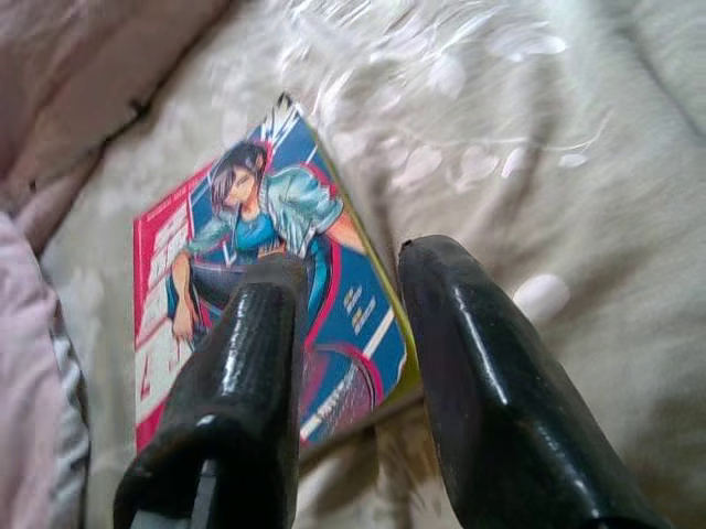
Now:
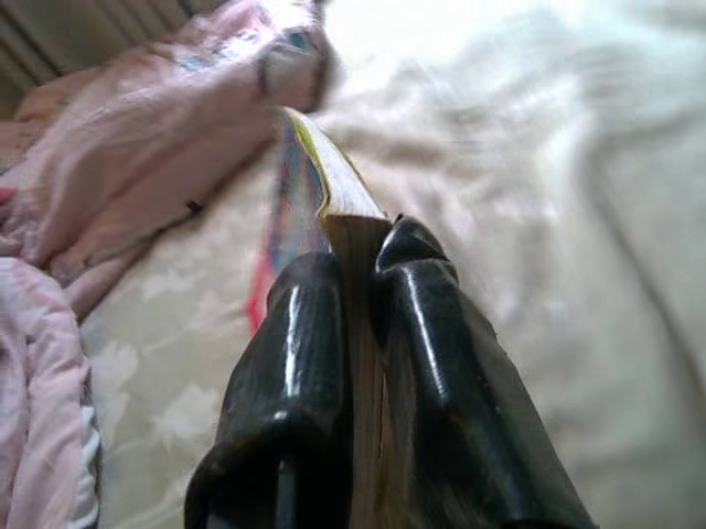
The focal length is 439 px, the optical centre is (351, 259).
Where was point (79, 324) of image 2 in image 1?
[39, 254]
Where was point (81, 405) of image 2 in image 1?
[52, 338]
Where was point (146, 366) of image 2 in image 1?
[114, 290]
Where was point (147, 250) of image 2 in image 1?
[98, 164]
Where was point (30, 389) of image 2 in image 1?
out of view
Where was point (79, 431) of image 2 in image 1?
[55, 365]
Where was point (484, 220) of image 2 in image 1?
[477, 67]
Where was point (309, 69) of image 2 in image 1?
out of view
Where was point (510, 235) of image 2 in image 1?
[510, 80]
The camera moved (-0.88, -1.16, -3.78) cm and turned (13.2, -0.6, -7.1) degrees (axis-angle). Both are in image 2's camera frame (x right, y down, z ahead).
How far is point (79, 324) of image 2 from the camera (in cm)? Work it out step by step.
Match in image 1: (39, 254)
Lens distortion: small
With the camera's turn undone = (39, 254) rotated by (-13.2, 0.6, 7.1) degrees = (38, 317)
Parallax in x = 38 − 79 = -41 px
Pixels from centre = 38 − 351 = -313 px
Depth = (focal length × move right − pixels from centre × move ahead) / parallax = (439 × (-0.88) − (-313) × (-3.78)) / (-41) = (-386.32 − 1183.14) / (-41) = -1569.46 / (-41) = 38.3 cm
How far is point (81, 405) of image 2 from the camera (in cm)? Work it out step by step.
Match in image 1: (52, 338)
Lens distortion: small
With the camera's turn undone = (52, 338) rotated by (-13.2, 0.6, 7.1) degrees = (26, 407)
Parallax in x = 26 − 81 = -55 px
Pixels from centre = 26 − 351 = -325 px
Depth = (focal length × move right − pixels from centre × move ahead) / parallax = (439 × (-0.88) − (-325) × (-3.78)) / (-55) = (-386.32 − 1228.5) / (-55) = -1614.82 / (-55) = 29.4 cm
